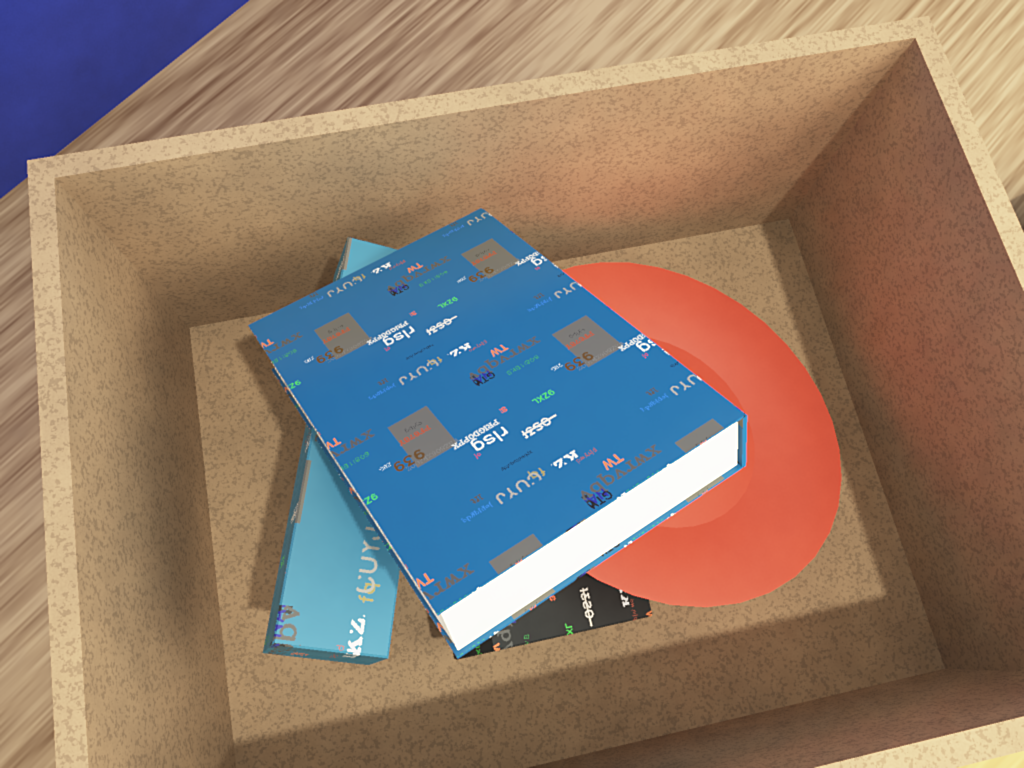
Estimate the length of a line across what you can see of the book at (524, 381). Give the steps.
Actual size ≈ 12.4 cm
Edge pixels: (351, 493), (623, 318)
Apparent size = √((623 − 351)² + (493 − 318)²) = 323 px
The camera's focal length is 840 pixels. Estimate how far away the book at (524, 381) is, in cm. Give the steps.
Depth = focal length × actual size ÷ apparent size = 840 × 12.4 ÷ 323 = 32.2 cm
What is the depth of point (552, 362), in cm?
32.0
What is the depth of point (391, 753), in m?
0.438
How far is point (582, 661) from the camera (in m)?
0.455
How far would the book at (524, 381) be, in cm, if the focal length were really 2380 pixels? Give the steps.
Depth = focal length × actual size ÷ apparent size = 2380 × 12.4 ÷ 323 = 91.4 cm
